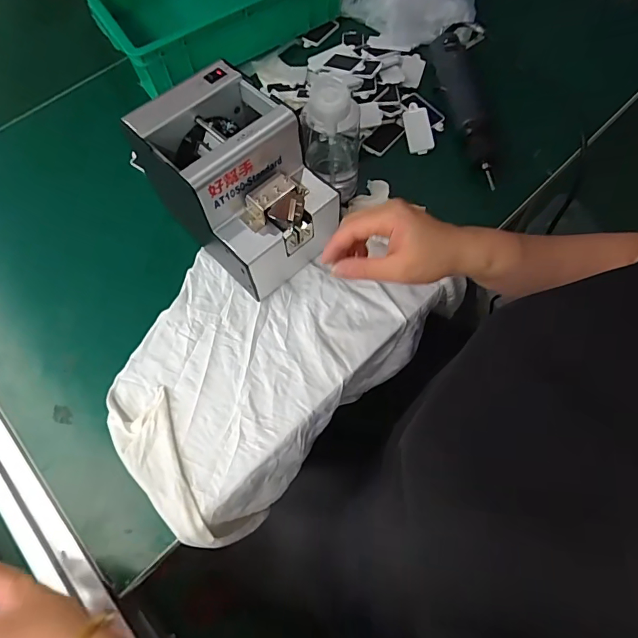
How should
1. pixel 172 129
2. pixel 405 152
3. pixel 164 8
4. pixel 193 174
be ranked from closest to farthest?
pixel 193 174 < pixel 172 129 < pixel 405 152 < pixel 164 8

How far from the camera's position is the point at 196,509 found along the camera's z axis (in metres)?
0.407

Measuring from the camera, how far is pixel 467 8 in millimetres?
641

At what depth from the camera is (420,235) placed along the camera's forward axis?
37.4 centimetres

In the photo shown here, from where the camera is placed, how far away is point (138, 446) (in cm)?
42.0

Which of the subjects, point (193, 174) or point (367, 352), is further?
point (367, 352)

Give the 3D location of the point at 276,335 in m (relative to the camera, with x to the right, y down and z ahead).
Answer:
(-0.045, 0.017, 0.473)

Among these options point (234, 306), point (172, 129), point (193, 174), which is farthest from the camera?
point (234, 306)

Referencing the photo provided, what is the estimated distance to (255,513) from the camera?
0.488 metres

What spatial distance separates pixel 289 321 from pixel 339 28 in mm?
483

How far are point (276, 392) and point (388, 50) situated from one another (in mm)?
512

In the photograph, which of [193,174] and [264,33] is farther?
[264,33]

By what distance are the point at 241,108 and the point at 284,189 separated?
0.373ft

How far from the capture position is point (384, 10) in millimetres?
615

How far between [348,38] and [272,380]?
0.515 meters

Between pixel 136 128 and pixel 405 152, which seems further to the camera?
pixel 405 152

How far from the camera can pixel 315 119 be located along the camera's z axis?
0.443 metres

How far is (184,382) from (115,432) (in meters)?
0.076

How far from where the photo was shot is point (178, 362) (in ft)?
1.527

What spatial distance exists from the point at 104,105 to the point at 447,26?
0.516 meters

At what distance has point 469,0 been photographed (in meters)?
0.647

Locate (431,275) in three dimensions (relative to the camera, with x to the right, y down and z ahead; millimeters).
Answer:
(98, -39, 391)

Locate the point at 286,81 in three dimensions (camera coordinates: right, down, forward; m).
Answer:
(-0.045, -0.326, 0.600)
